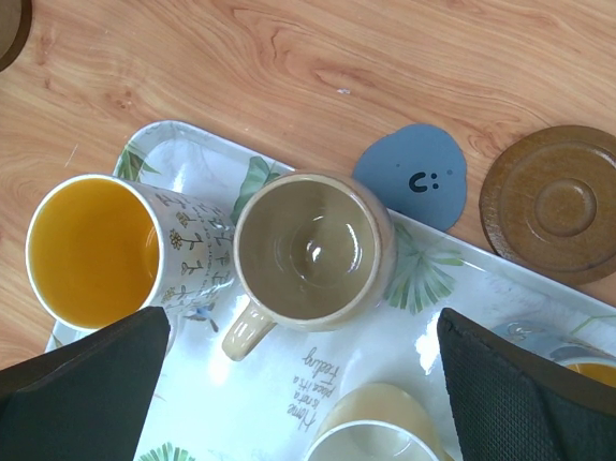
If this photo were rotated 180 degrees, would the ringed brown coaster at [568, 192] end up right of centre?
no

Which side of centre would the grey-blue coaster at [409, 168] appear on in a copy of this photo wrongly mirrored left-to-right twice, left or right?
right

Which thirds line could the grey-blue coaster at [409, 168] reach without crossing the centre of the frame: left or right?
right

